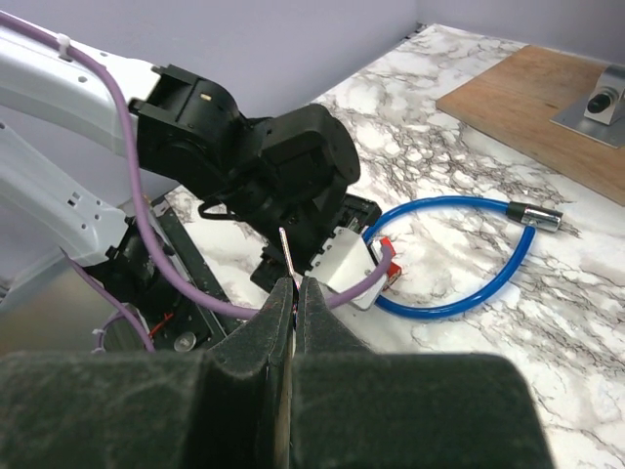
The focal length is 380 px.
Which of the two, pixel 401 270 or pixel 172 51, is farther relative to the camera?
pixel 172 51

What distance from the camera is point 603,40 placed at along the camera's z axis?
619 mm

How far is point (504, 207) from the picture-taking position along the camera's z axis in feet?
1.597

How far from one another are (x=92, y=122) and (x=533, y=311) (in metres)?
0.450

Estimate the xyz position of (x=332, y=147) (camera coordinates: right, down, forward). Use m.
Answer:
(0.013, -0.066, 0.282)

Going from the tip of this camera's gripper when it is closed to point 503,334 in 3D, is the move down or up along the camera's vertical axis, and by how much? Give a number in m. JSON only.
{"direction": "down", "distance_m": 0.084}

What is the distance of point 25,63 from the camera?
0.252m

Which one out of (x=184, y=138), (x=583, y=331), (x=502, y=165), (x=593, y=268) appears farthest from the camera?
(x=502, y=165)

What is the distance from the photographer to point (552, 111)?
22.48 inches

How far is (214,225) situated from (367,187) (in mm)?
259

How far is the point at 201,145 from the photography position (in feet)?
0.859

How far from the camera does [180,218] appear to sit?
67.5cm

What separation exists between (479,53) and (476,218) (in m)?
0.422

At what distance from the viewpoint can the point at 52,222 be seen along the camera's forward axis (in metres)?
0.389

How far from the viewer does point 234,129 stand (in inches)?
11.08

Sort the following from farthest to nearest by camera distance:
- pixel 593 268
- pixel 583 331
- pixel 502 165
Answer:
pixel 502 165, pixel 593 268, pixel 583 331

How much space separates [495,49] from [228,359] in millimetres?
849

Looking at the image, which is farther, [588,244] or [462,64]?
[462,64]

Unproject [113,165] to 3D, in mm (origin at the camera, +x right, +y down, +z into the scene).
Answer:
(-369, -130, 698)

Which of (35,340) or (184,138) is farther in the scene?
(35,340)

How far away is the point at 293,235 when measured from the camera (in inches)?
13.67

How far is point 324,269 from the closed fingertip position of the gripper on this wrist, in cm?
19.1

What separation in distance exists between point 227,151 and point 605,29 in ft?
2.228

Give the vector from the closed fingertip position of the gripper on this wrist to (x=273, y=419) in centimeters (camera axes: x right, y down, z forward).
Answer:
(0.0, 0.9, -9.0)

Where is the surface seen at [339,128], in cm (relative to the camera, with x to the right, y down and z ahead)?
(1.9, -8.7, 30.8)

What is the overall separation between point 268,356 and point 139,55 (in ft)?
2.266

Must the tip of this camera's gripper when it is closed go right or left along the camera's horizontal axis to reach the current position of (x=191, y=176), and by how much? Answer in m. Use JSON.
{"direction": "left", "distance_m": 0.087}
